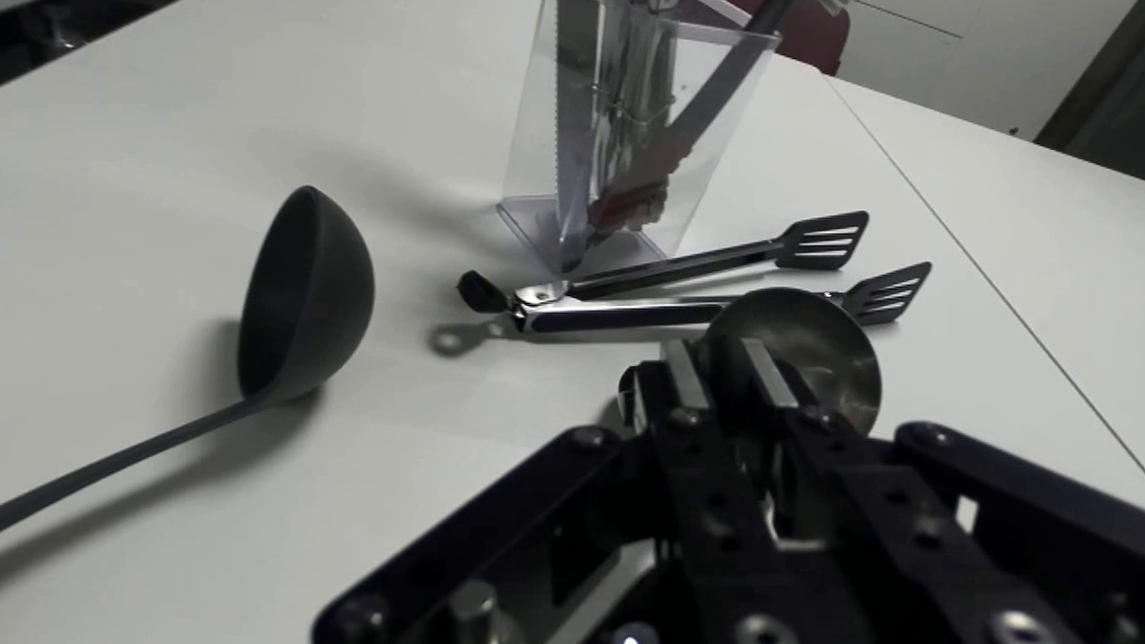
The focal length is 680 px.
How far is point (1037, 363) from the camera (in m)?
0.52
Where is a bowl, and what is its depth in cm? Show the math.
Location: (833, 350)
Endpoints: (731, 303), (881, 387)
Apparent size = sqrt((881 - 731)^2 + (387 - 303)^2) = 172 px
True size: about 7.9 cm
Depth = focal length * true size / apparent size = 680 * 7.9 / 172 = 31.2 cm
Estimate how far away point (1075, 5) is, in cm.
181.2
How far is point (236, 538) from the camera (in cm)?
23.2
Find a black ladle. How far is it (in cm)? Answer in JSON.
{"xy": [310, 292], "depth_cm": 23.1}
